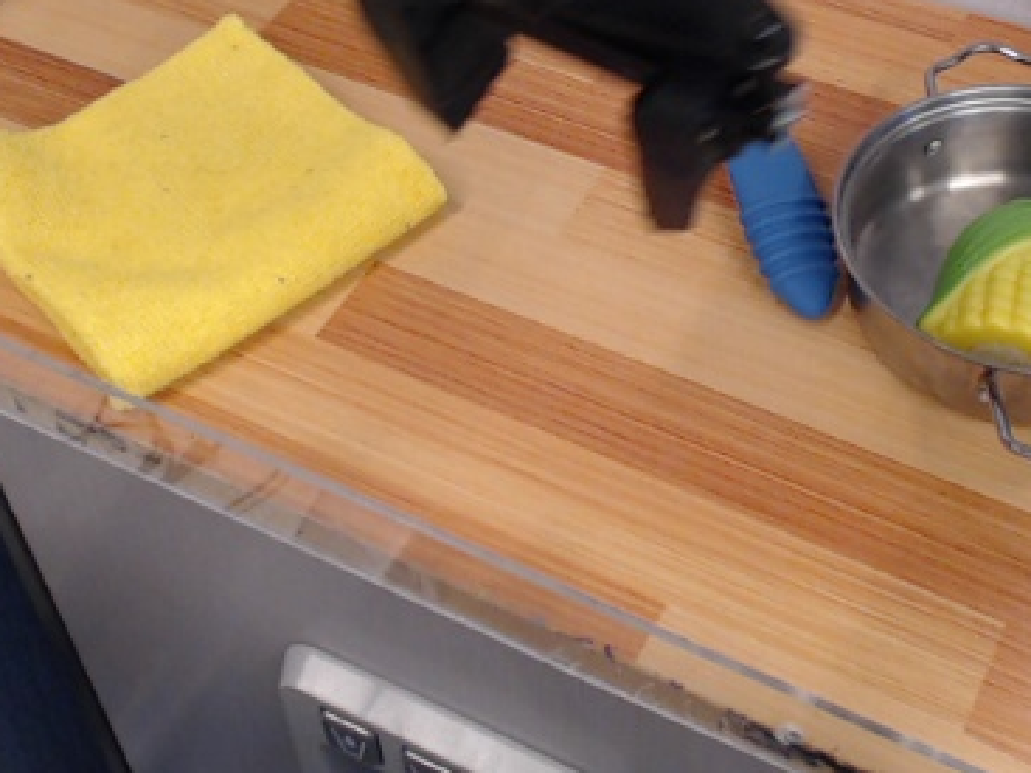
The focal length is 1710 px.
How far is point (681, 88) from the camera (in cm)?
30.9
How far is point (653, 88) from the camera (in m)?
0.314
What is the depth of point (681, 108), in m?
0.307
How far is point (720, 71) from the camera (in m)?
0.307
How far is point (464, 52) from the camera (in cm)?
36.3
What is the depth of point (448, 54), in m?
0.357
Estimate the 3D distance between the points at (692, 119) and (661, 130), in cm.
1.0
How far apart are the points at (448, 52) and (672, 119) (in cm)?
6.7
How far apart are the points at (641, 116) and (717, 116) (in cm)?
1.4
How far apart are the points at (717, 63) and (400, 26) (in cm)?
7.0
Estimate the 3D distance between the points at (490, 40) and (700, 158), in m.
0.073
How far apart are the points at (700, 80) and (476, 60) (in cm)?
7.6
